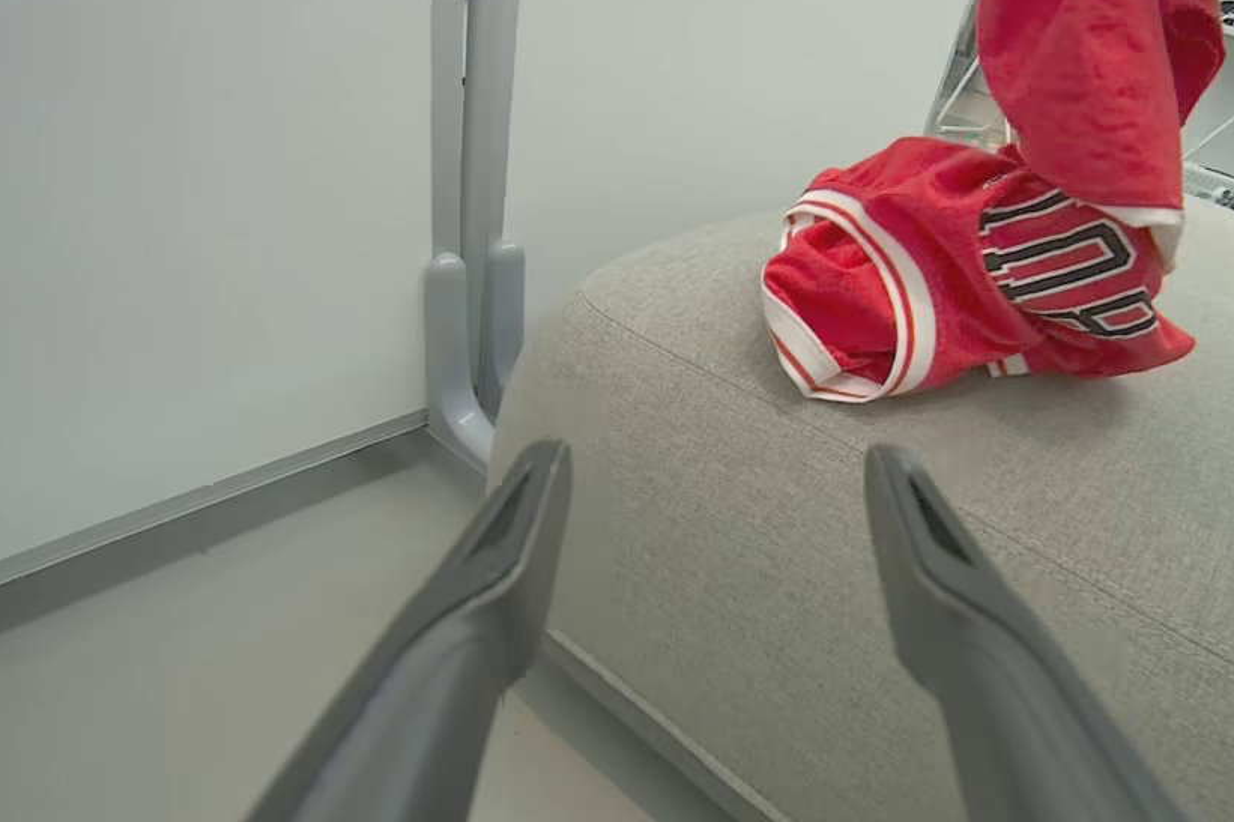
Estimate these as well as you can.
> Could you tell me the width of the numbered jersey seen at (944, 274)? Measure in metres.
I'd estimate 0.106 metres.
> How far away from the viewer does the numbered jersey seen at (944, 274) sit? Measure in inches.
Looks like 13.5 inches.
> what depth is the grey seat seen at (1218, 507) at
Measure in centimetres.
The depth is 32.8 centimetres.
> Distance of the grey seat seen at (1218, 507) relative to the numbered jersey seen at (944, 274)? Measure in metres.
It comes to 0.164 metres.
